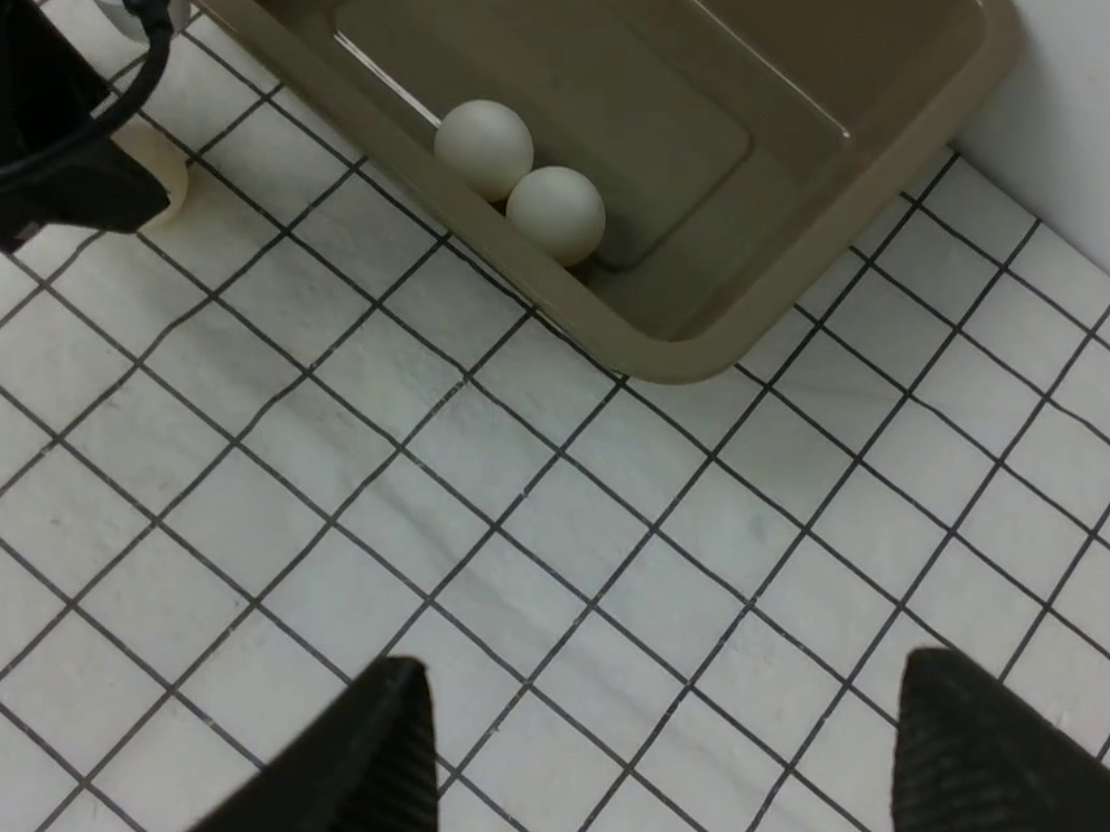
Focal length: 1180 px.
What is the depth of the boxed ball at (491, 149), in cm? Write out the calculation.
True size ~ 3.8 cm
Edges: (449, 112), (522, 176)
Size in pixels = sqrt((522 - 449)**2 + (176 - 112)**2) = 97 px
Depth = focal length * true size / size in pixels = 1180 * 3.8 / 97 = 46.2 cm
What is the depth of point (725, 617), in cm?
45.7
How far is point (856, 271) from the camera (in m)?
0.52
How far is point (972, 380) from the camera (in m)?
0.51
